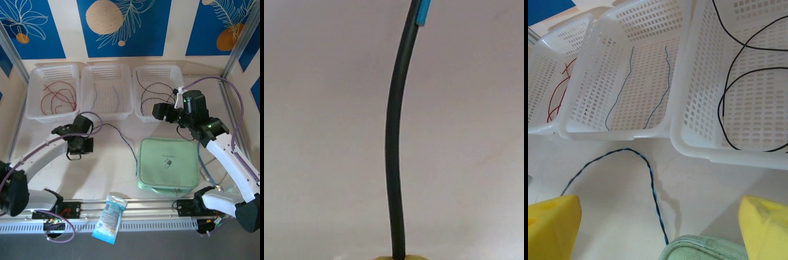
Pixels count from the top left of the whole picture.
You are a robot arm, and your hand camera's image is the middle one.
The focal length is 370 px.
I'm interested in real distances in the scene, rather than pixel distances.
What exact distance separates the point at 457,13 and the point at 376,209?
8.8 cm

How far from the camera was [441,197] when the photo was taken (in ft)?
0.528

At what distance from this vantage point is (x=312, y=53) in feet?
0.486

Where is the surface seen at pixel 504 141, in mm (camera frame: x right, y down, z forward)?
(48, 5, 159)

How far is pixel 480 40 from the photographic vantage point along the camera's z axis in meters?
0.152

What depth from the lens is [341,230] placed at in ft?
0.525

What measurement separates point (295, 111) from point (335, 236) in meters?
0.057

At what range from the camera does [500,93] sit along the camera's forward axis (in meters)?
0.156

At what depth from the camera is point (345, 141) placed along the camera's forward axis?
0.154 metres

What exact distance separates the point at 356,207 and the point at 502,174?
2.57 inches

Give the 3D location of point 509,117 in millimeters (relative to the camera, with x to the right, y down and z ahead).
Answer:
(49, -5, 158)

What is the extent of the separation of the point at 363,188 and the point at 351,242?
2.5 cm

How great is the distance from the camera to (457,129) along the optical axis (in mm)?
157

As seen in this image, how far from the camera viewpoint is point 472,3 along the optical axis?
150 millimetres
